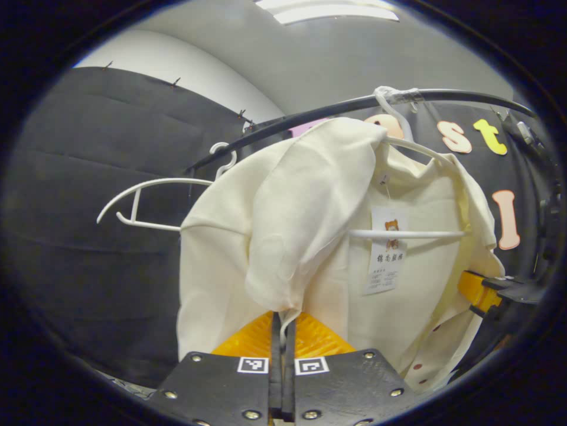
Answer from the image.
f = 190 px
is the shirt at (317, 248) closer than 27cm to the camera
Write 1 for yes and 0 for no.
1
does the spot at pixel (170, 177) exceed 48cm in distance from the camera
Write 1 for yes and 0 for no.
1
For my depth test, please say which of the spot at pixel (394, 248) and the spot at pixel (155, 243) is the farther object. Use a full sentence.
Checking the spot at pixel (394, 248) against the spot at pixel (155, 243), the farther from the camera turns out to be the spot at pixel (155, 243).
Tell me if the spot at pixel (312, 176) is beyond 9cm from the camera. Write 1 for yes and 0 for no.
1
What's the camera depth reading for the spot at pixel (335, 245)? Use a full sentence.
The spot at pixel (335, 245) has a depth from the camera of 12.6cm.
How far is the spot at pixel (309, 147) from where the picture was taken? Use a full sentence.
The distance between the lens and the spot at pixel (309, 147) is 13.2cm.
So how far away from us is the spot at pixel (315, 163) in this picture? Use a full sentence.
The spot at pixel (315, 163) is at a depth of 12.6cm.
